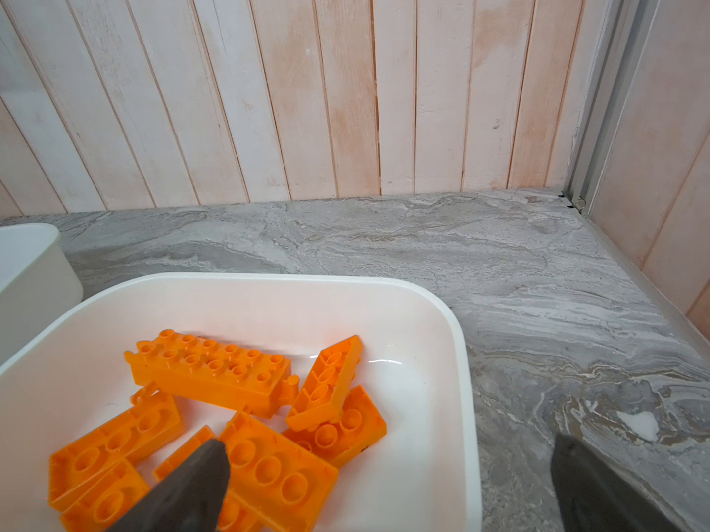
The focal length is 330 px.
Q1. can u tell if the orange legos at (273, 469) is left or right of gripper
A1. left

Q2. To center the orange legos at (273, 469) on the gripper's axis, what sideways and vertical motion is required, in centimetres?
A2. 5.5 cm to the left, 7.5 cm down

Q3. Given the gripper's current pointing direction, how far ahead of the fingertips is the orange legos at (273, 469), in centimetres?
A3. roughly 4.6 cm

